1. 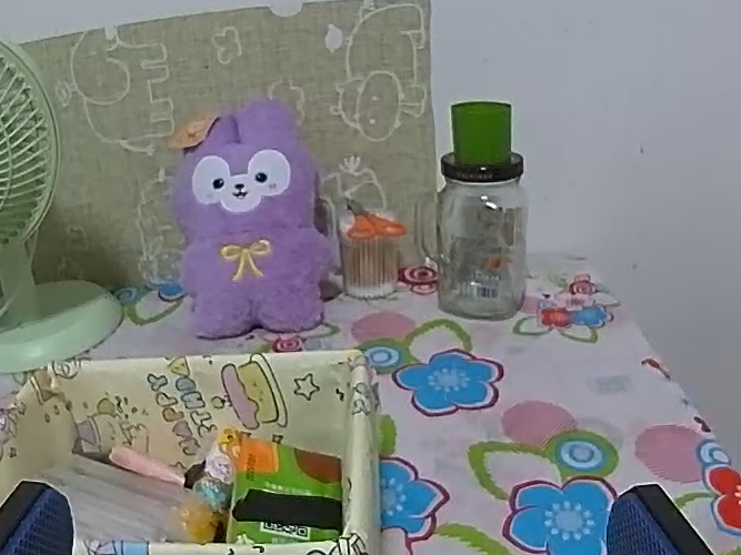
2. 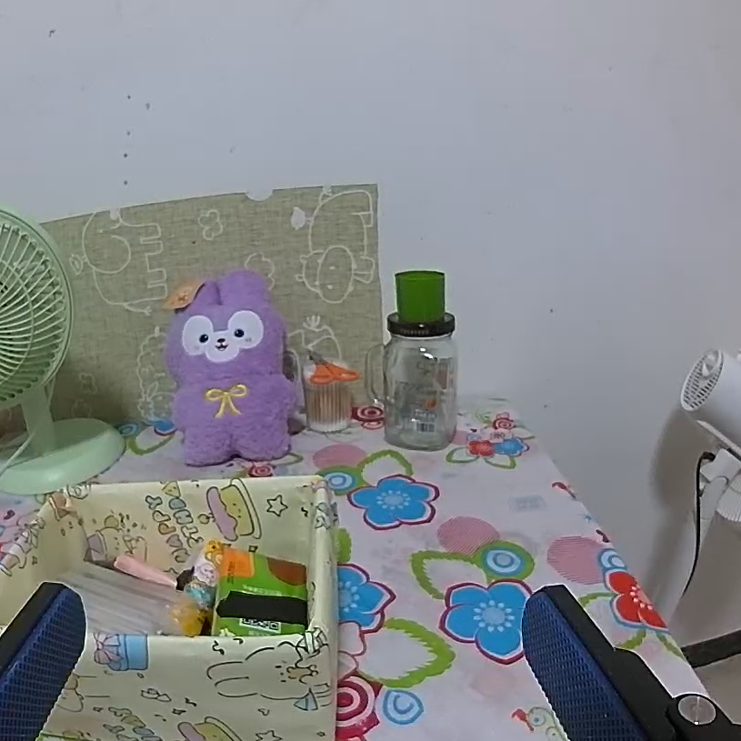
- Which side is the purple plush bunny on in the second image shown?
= left
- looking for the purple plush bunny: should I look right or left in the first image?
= left
